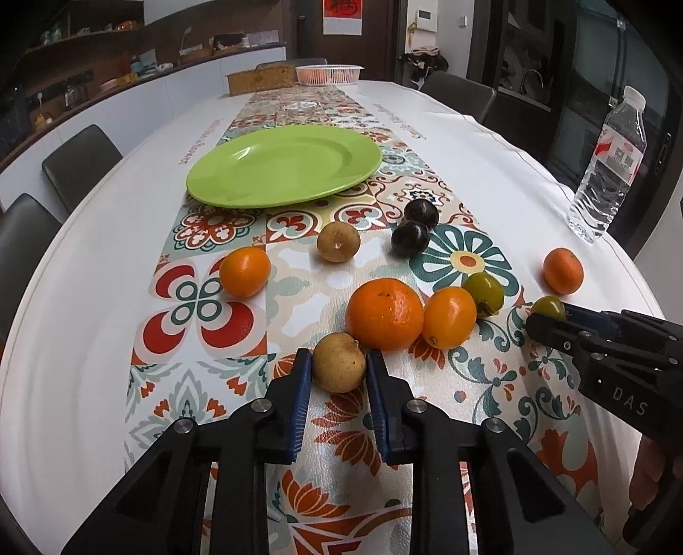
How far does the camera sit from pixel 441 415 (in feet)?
0.23

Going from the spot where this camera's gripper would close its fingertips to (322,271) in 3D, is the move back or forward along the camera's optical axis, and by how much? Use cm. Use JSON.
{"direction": "forward", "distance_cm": 4.8}

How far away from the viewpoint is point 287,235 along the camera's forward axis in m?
0.20

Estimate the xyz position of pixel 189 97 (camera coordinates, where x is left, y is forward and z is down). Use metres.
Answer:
(1.074, 1.279, -1.384)

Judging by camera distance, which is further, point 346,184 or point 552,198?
point 552,198

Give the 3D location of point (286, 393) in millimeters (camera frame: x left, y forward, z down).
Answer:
(18, 86, 37)

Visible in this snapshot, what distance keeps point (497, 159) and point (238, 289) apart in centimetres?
44.1

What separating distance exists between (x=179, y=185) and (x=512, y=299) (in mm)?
374

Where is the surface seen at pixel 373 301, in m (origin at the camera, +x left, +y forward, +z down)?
(-0.016, 0.124, 0.005)

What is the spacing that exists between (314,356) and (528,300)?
16.5 cm

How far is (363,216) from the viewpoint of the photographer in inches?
8.48

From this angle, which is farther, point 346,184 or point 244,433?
point 346,184

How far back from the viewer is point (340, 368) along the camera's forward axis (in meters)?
0.11

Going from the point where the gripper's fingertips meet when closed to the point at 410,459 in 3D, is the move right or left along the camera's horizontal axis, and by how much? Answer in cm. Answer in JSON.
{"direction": "right", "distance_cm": 2.2}

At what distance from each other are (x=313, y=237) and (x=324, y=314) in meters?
0.07

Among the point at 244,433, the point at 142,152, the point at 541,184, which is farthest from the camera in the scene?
the point at 142,152

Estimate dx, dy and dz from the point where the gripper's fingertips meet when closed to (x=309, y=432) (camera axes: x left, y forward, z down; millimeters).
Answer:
(14, -16, 35)

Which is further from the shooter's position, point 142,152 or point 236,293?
point 142,152

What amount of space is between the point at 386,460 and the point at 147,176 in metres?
0.46

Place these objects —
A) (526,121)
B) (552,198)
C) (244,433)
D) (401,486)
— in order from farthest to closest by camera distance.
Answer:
(526,121) → (552,198) → (401,486) → (244,433)

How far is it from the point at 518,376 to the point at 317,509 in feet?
0.44

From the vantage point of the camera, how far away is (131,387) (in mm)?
120

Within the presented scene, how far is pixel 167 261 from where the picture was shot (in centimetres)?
18.7

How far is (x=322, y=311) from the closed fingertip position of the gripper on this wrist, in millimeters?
37

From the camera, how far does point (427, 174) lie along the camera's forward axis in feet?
0.90

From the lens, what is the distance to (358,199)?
23.5 centimetres

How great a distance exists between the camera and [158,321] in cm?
15.1
